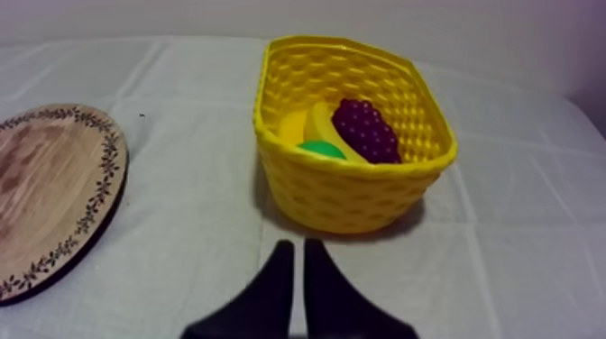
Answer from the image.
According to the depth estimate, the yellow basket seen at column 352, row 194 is 27.5 cm from the camera.
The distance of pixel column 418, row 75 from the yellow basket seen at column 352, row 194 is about 18.9 cm.
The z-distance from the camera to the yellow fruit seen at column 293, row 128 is 42.8 cm.
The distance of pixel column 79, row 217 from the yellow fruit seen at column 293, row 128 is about 26.7 cm.
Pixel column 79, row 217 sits 28.7 cm from the camera.
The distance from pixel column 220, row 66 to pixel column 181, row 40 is 13.3 cm.
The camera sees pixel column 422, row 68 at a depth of 62.0 cm.
